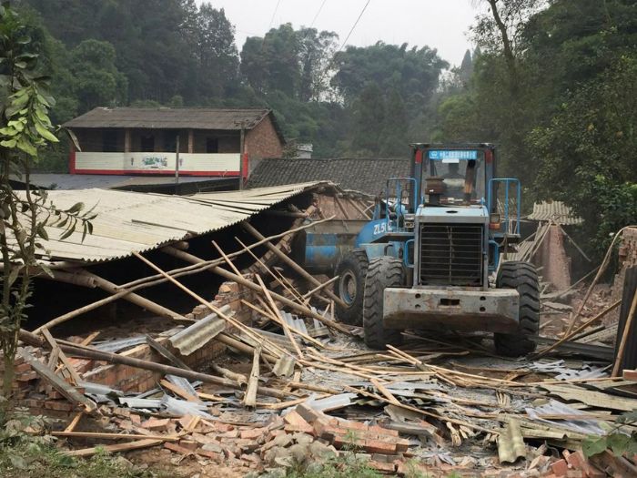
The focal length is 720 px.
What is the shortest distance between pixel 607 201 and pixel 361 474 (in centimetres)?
1325

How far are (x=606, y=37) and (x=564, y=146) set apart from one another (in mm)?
6475

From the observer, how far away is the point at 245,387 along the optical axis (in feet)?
25.6

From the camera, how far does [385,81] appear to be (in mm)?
79500

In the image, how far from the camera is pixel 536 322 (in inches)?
374

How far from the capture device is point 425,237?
9547 mm

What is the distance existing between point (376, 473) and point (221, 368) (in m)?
3.97

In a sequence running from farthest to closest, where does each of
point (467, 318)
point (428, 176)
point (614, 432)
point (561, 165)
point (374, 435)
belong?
point (561, 165) > point (428, 176) > point (467, 318) > point (374, 435) > point (614, 432)

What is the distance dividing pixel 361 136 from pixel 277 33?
68.9 feet

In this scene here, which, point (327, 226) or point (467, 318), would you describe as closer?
point (467, 318)

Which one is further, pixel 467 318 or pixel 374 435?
pixel 467 318

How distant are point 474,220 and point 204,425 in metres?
4.59

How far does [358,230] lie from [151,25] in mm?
45079

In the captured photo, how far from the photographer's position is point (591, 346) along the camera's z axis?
956 centimetres

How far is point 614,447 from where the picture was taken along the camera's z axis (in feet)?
15.6

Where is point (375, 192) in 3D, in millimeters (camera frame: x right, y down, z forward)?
(2410, -1966, 30531)

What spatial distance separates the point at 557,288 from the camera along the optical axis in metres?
19.5

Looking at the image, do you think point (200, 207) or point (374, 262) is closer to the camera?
point (374, 262)

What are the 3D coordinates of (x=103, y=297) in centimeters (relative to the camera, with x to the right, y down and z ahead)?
(-361, 98, 1208)

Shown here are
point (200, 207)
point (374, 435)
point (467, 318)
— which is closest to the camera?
point (374, 435)

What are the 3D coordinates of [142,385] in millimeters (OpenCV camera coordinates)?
(-1854, 1542, 7586)

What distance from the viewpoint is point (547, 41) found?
92.6 ft

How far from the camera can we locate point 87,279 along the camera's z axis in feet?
27.6
